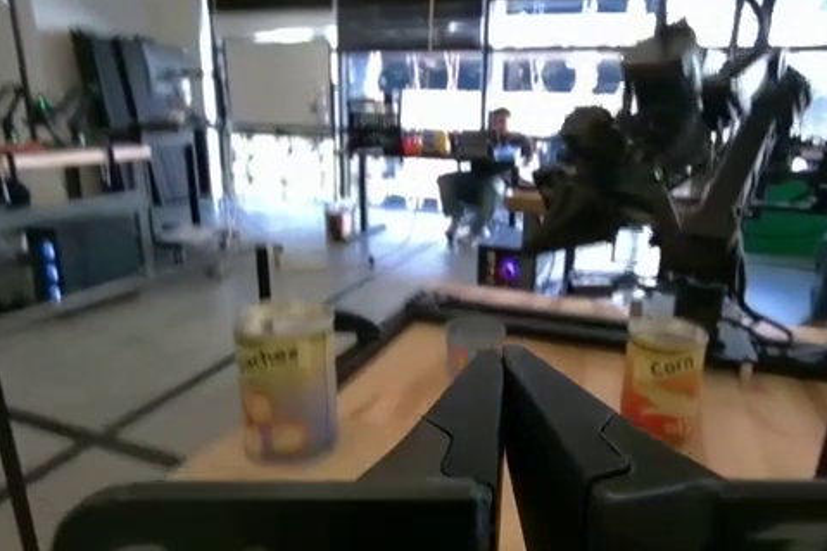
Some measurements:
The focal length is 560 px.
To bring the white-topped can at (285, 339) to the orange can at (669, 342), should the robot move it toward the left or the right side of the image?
Right
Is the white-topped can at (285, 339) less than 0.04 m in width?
No
